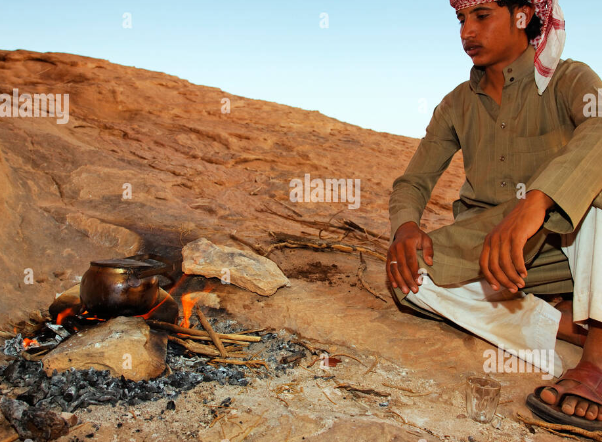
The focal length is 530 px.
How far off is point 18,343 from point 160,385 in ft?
2.44

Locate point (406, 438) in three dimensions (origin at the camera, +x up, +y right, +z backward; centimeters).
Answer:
(-76, 37, -186)

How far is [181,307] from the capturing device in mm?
3072

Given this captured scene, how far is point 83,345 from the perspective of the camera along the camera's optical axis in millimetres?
2323

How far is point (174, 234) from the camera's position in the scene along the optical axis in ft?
12.5

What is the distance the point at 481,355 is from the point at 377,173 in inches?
186

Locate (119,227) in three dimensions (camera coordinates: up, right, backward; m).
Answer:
(-0.05, -1.25, -3.75)

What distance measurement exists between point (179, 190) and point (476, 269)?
3.24 metres

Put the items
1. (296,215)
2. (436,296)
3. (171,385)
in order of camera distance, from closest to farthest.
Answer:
1. (171,385)
2. (436,296)
3. (296,215)

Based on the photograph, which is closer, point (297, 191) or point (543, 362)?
point (543, 362)

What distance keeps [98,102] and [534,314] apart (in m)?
6.61

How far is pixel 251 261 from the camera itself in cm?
329

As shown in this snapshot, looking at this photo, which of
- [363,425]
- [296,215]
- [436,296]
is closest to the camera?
[363,425]

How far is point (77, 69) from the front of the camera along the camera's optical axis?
8.58 m

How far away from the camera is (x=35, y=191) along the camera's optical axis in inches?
156

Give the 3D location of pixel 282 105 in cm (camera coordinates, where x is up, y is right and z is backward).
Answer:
(219, -34, -1018)

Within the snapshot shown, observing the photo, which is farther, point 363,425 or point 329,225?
point 329,225

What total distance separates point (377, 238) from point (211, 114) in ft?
15.9

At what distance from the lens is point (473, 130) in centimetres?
284

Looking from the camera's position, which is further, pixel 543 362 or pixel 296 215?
pixel 296 215

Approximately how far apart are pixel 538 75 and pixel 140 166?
389 cm

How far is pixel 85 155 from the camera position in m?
4.91

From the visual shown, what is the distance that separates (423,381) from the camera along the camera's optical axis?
2475 millimetres
